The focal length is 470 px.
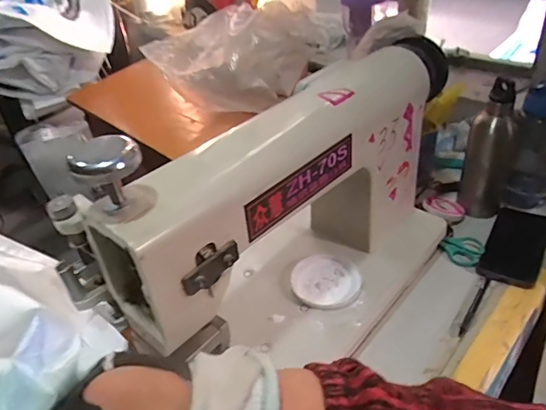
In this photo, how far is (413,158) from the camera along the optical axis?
0.666 metres

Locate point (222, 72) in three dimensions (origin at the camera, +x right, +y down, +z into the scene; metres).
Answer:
(-0.114, -0.298, 1.048)

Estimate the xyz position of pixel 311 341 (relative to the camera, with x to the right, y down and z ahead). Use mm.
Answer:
(46, 163, 557)

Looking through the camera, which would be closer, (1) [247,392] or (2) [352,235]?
(1) [247,392]

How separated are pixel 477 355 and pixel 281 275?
10.86 inches

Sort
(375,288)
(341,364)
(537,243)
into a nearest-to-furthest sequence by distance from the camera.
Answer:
1. (341,364)
2. (375,288)
3. (537,243)

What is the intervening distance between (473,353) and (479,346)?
1.4cm

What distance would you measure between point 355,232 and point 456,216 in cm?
23.2

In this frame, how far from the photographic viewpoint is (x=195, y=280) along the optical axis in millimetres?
391

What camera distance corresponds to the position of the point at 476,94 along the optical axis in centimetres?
110.5

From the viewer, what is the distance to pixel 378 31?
0.899m

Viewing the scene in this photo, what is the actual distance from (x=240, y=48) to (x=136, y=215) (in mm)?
779

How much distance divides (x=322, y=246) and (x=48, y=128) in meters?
1.312

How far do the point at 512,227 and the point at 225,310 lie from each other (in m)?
0.520

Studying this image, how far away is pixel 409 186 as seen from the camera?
0.691 meters

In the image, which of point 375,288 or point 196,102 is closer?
point 375,288

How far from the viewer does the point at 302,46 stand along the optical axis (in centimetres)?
121.3

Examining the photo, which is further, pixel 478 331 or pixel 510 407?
pixel 478 331

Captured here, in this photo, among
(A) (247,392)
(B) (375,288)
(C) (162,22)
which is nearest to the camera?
(A) (247,392)

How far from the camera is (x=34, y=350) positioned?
0.441 metres

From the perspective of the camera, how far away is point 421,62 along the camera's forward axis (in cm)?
61.3

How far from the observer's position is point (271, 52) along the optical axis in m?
1.111

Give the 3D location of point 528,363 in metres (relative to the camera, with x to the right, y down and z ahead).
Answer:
(0.430, 0.267, 0.784)
